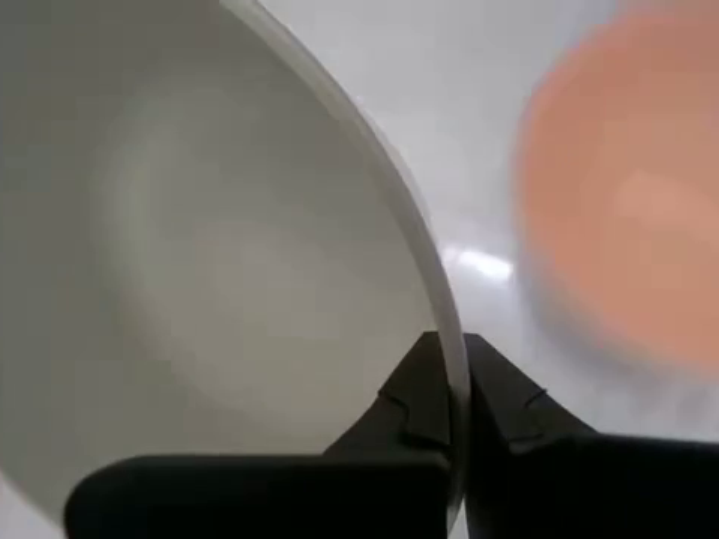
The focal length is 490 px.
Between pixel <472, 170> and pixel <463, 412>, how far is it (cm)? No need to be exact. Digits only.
27
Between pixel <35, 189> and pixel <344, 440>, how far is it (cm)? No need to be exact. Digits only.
14
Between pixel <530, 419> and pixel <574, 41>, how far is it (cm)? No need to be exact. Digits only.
34
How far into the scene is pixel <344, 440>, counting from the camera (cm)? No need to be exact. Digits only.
6
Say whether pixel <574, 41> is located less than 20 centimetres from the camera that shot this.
no
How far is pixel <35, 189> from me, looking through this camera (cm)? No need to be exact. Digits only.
15
